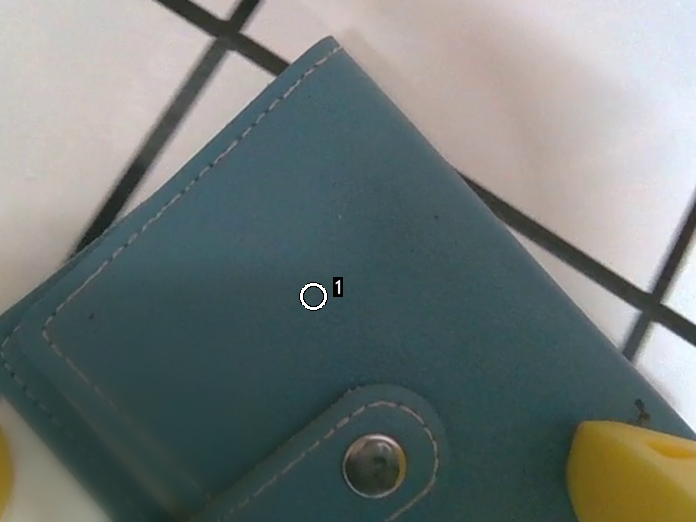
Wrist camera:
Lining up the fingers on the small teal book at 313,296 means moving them 0.004m right and 0.024m up.
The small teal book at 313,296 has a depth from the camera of 0.091m.
